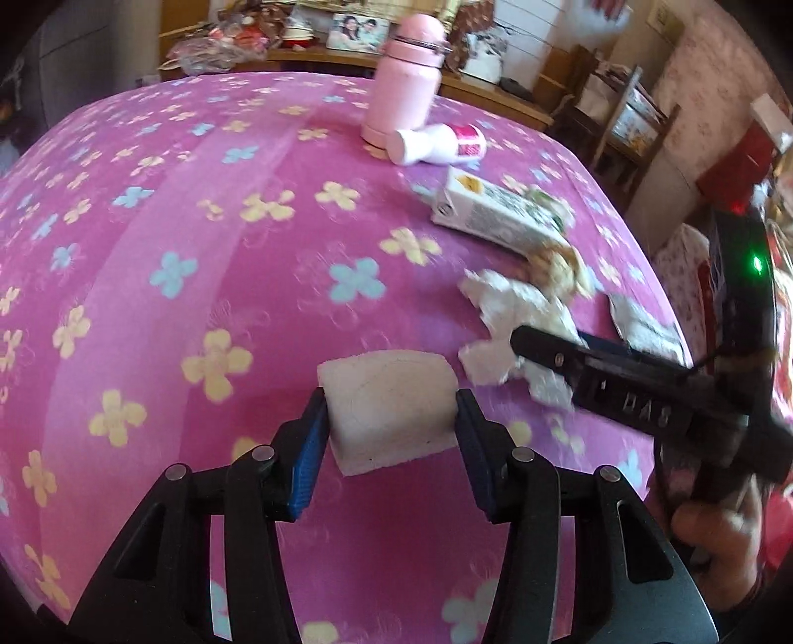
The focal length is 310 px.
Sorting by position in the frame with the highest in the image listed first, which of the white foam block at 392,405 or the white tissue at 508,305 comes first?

the white tissue

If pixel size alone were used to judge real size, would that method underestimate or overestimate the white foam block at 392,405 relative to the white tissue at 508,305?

overestimate

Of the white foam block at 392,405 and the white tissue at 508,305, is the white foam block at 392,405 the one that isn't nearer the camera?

no

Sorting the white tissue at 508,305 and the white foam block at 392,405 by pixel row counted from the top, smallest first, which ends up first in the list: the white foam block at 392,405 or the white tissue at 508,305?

the white tissue

